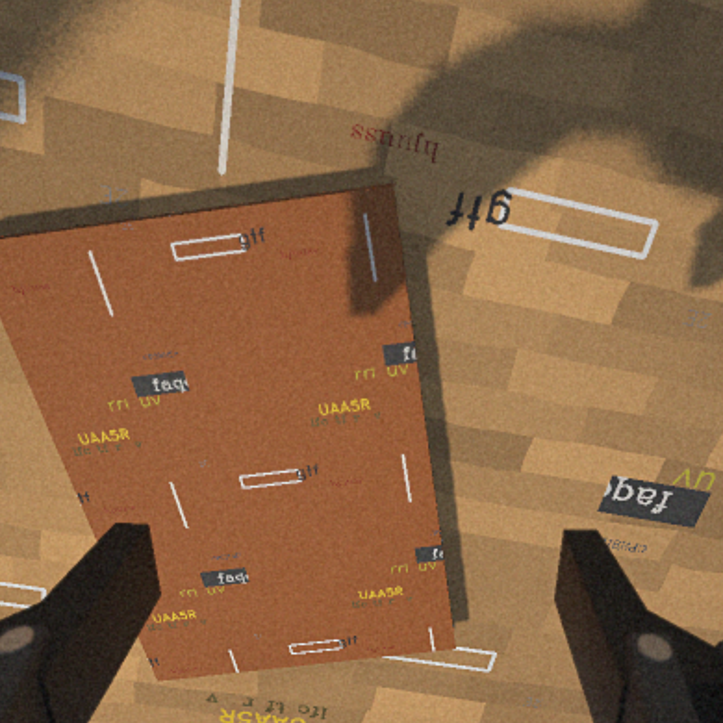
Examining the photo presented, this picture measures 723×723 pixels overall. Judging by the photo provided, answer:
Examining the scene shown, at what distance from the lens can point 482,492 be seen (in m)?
0.199

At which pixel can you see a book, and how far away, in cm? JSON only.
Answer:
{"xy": [243, 421], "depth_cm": 18.3}

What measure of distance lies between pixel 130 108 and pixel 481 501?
0.162 metres

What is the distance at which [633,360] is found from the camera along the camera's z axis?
17.6cm

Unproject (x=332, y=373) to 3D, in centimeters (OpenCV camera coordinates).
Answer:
(-0.8, 0.4, 17.5)

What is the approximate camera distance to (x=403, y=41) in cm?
14.7

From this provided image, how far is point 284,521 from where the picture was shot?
0.648ft

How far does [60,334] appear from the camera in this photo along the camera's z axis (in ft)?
0.577

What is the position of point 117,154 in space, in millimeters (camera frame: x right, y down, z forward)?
(-66, -56, 164)

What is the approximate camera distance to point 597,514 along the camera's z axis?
0.656 feet

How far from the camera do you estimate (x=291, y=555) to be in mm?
203

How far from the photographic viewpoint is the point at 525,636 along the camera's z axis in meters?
0.225
